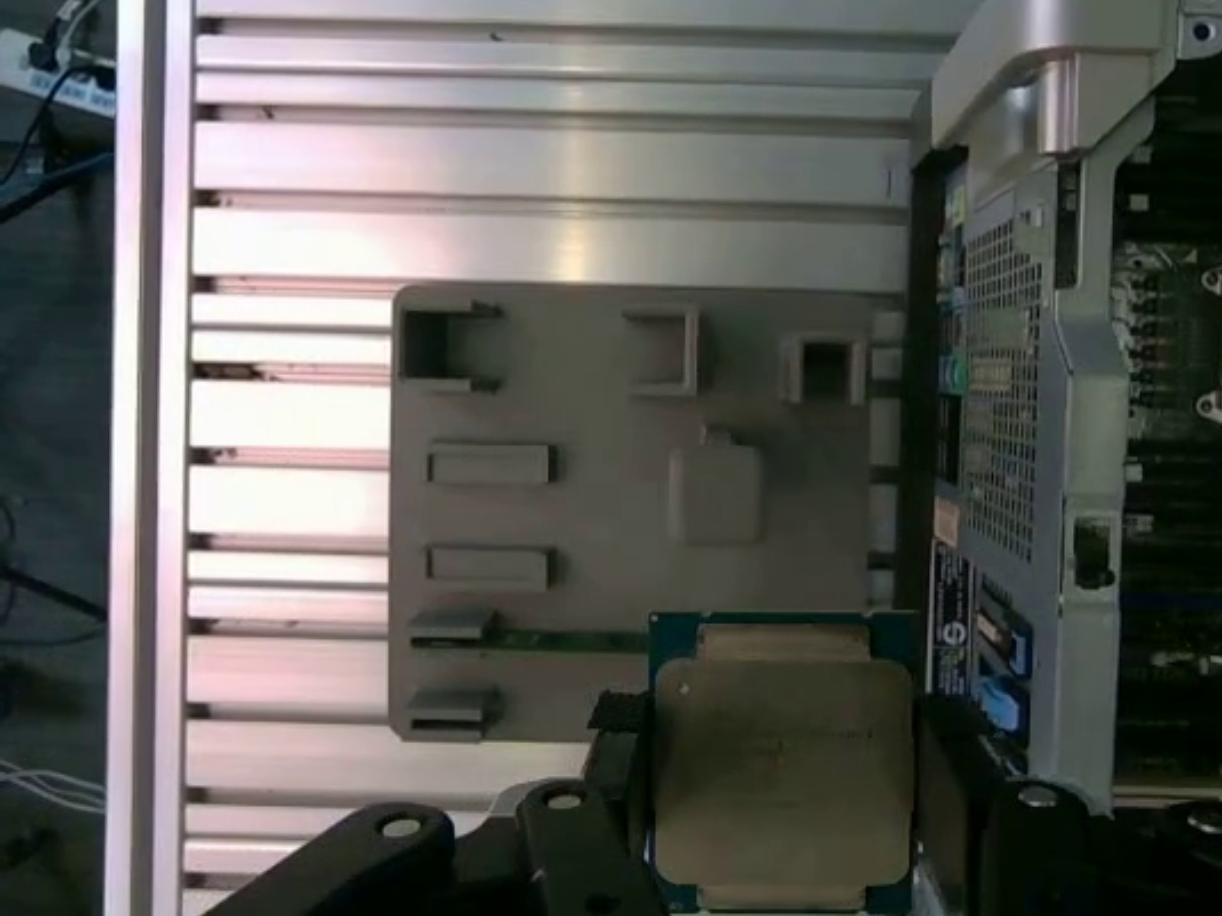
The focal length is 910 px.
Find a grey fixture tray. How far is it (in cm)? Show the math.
Position in the image: (640, 508)
Edges: (389, 512), (877, 520)
Span in the image = sqrt((877 - 389)^2 + (520 - 512)^2) = 488 px
Physical span ≈ 22.2 cm
Distance from the camera = focal length * physical span / span in the image = 910 * 22.2 / 488 = 41.4 cm
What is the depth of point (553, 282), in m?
0.41
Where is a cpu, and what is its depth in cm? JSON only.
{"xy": [777, 786], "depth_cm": 14.3}
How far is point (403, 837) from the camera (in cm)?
9.7
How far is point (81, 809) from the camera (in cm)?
124.9
